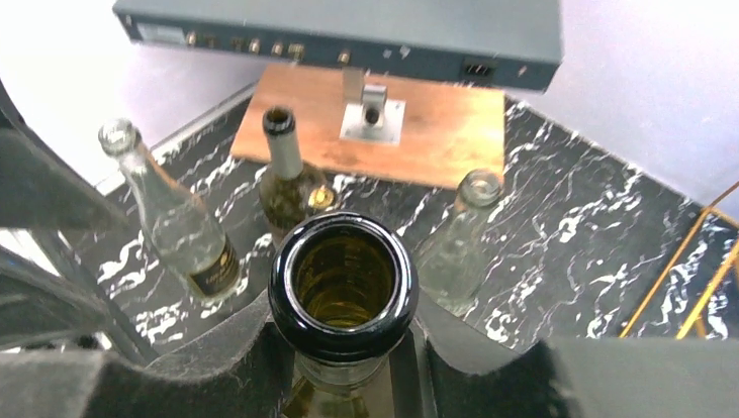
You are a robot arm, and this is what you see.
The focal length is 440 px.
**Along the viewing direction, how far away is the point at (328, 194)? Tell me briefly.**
The z-distance from the camera to the point at (328, 194) is 347 millimetres.

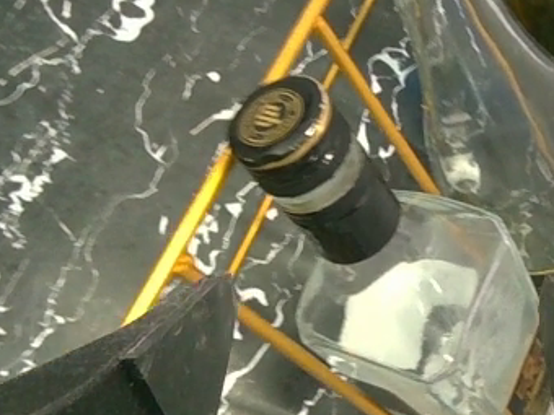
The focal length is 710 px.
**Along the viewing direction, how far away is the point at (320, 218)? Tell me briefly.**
The z-distance from the camera to the point at (320, 218) is 194 millimetres.

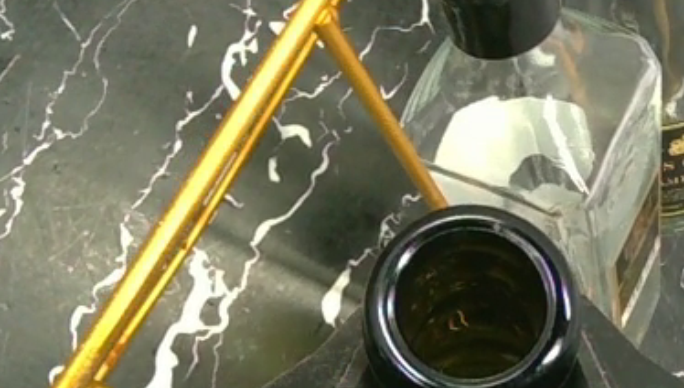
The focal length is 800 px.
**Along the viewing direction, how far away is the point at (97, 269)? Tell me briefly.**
The z-distance from the camera to the point at (97, 269) is 344 millimetres.

